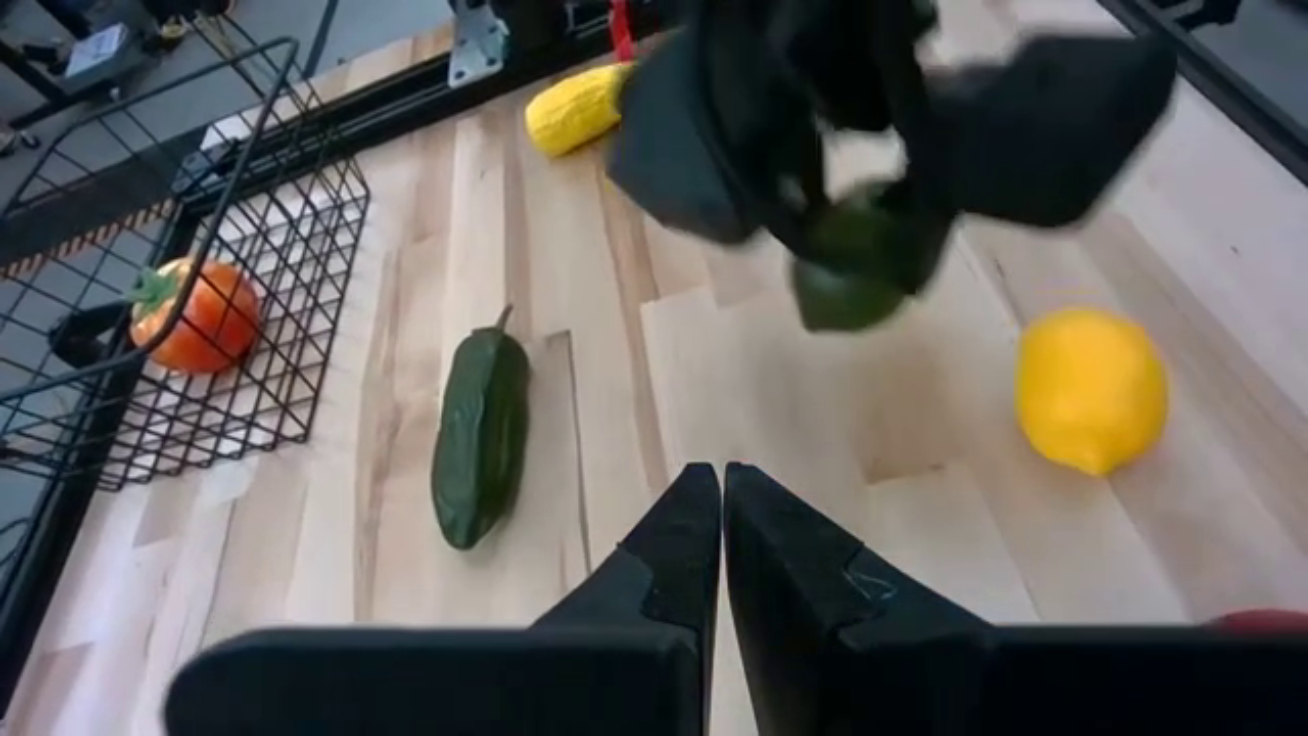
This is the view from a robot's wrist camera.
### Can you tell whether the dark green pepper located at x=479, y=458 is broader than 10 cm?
No

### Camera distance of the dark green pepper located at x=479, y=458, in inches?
13.0 in

